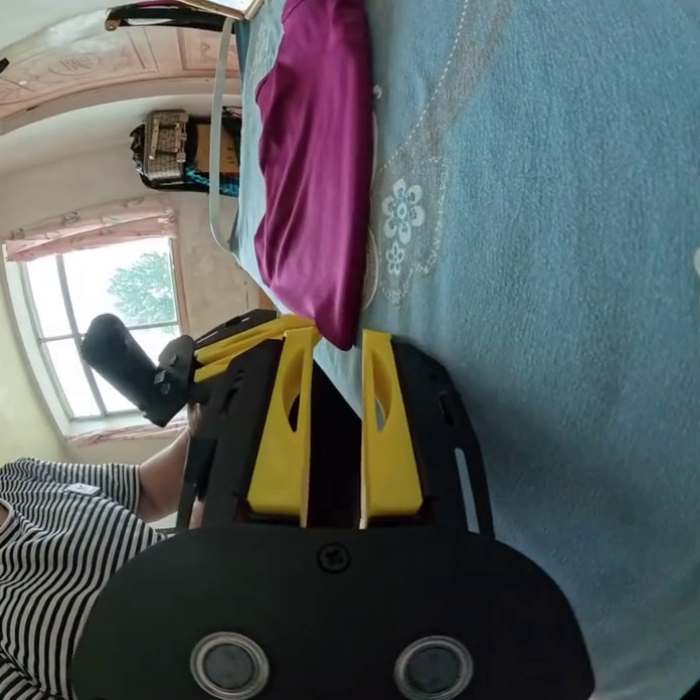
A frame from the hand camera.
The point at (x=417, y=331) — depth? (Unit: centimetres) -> 20.2
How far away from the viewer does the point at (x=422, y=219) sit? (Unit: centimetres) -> 18.4
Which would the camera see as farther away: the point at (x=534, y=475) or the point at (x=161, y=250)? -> point at (x=161, y=250)
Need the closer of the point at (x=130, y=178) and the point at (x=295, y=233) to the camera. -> point at (x=295, y=233)
